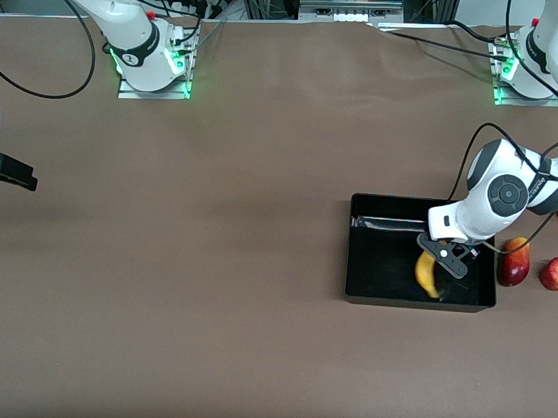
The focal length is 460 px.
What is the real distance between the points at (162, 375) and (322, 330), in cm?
36.7
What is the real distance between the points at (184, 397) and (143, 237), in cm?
40.0
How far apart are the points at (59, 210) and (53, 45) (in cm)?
52.7
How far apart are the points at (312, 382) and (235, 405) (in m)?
0.173
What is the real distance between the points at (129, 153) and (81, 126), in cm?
15.8
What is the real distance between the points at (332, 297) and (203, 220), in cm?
37.6
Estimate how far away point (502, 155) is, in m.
0.812
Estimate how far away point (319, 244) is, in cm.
112.3
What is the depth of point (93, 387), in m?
1.016
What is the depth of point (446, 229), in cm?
89.9
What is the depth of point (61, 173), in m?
1.189
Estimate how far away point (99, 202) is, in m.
1.164
